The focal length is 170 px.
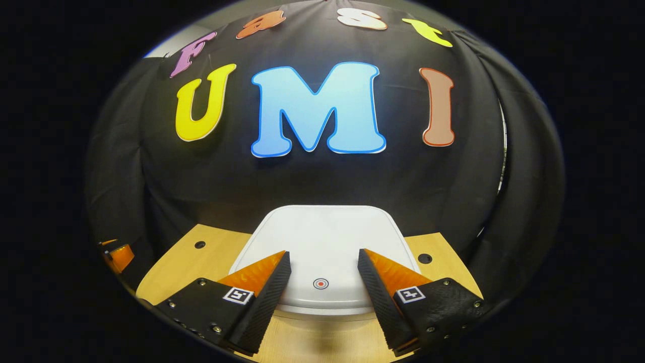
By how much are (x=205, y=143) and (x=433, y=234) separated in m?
0.93

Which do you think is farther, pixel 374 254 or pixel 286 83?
pixel 286 83

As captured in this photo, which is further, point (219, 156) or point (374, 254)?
point (219, 156)

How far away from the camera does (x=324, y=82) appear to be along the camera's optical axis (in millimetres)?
323

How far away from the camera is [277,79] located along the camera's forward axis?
32.4 cm

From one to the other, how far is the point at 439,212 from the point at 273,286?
2.004ft

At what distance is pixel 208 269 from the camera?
1.217 ft

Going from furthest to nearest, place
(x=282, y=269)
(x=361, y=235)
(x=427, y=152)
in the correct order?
(x=427, y=152)
(x=361, y=235)
(x=282, y=269)

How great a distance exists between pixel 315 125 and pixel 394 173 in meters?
0.26

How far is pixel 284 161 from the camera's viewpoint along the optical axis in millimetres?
412

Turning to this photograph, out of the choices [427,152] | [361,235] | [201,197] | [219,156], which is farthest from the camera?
[201,197]

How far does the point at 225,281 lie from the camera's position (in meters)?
0.08

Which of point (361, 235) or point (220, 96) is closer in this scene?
point (361, 235)

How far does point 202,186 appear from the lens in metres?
0.48

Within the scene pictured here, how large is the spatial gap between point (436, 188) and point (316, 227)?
1.467 feet

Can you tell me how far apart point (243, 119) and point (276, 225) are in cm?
35.6

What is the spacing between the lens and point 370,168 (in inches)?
16.25

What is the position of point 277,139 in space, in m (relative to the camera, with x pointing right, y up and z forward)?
(-0.115, 0.134, 0.380)

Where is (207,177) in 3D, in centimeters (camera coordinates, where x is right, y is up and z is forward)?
(-40.8, 3.6, 46.4)

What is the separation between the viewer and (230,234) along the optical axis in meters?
0.58

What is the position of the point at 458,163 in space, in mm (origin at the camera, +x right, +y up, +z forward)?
(460, 87, 397)

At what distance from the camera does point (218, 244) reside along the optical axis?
1.659 feet

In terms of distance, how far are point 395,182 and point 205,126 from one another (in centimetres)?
61.9
